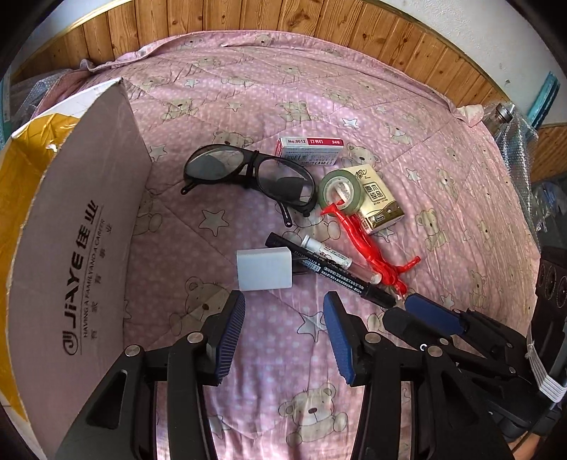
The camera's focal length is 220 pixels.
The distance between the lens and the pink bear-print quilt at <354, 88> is 35.7 cm.
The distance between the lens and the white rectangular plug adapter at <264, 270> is 16.6 cm.
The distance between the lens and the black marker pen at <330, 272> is 18.6 cm.
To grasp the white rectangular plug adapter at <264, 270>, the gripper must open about 4.3 cm.
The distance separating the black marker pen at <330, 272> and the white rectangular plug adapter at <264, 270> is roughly 5.9 cm.
